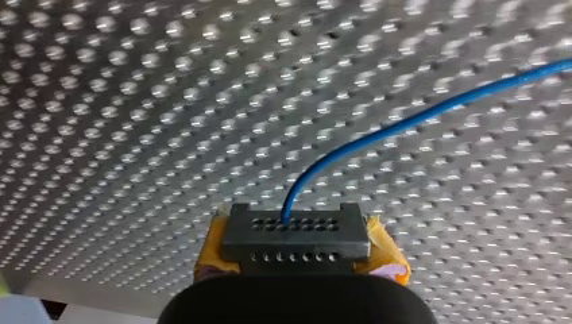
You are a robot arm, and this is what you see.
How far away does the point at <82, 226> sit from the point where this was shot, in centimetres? approx. 36.6 cm
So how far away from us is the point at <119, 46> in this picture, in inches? approx. 9.0 in
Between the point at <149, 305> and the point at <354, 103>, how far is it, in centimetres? approx. 35.3 cm
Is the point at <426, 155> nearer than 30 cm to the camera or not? yes
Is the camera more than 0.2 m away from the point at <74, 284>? yes
